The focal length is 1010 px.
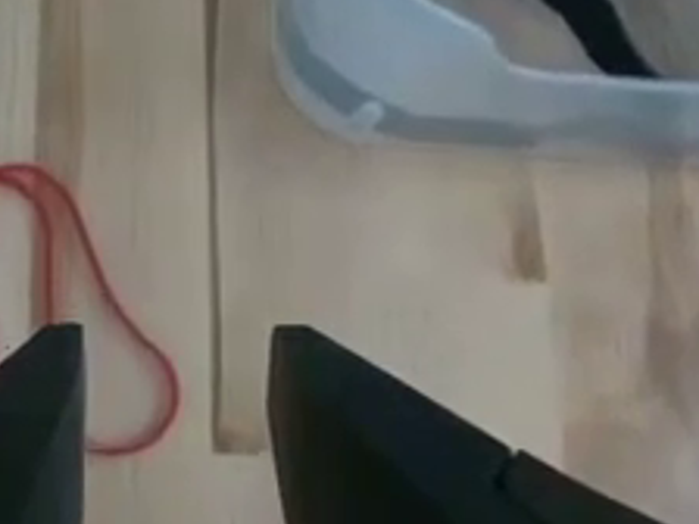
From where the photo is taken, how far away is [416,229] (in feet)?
0.889

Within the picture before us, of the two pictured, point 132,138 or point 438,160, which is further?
point 438,160

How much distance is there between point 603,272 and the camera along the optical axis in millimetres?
286

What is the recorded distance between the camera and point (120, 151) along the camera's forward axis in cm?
24.9

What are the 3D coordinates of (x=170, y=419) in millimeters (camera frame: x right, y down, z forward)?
(-42, 37, 237)

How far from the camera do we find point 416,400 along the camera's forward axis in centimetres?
9.2

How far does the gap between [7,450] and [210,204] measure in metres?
0.185

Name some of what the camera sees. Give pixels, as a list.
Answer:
- red band (35,313)

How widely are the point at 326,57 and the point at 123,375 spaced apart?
0.306 ft

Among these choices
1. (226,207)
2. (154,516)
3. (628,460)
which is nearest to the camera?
(154,516)

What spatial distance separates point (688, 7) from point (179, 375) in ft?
0.593

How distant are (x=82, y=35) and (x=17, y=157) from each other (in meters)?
0.038

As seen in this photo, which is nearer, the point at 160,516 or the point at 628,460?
the point at 160,516

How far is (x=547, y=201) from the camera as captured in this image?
0.936 ft

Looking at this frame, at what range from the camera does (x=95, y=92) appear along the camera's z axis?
25.0cm

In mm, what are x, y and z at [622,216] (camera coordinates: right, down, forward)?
(69, -12, 292)

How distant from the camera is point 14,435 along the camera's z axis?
0.242 ft

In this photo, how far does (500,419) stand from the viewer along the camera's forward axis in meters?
0.266
